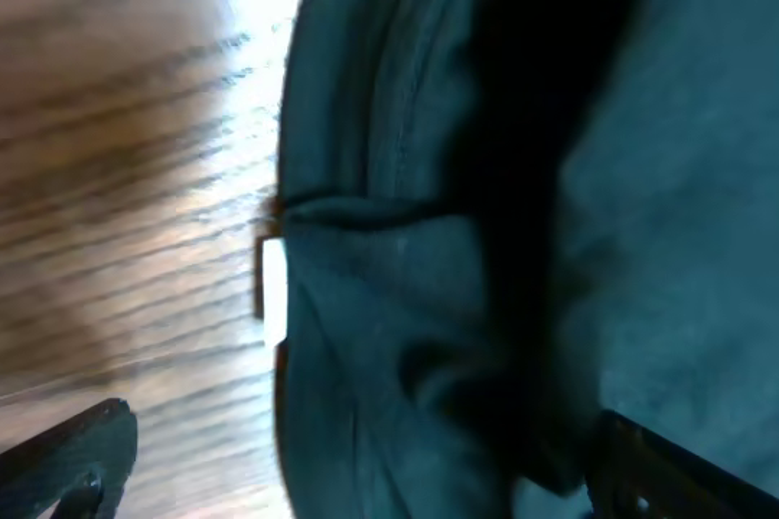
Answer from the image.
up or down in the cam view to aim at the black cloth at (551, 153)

up

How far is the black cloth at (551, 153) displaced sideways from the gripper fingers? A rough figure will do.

right 4 cm

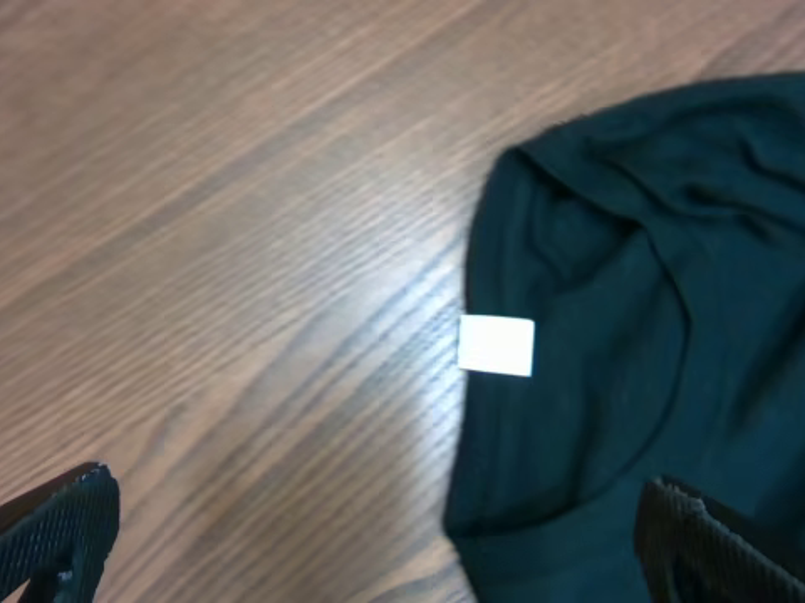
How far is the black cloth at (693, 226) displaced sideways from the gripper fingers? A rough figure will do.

right 16 cm

